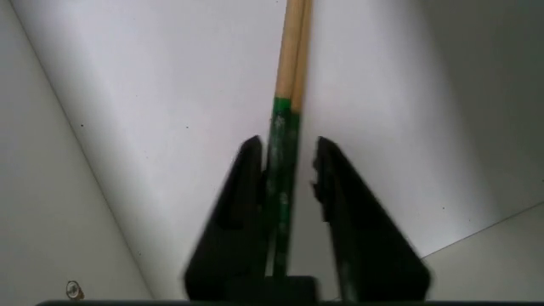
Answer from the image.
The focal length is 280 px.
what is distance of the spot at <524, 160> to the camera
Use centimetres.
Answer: 20.1
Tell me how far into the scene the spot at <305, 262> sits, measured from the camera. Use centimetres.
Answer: 20.3
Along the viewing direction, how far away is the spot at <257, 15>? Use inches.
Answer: 7.5
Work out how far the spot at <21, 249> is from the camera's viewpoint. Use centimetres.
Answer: 12.3
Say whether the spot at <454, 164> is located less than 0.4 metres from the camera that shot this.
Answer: Yep.
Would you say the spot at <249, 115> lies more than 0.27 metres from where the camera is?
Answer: Nope.
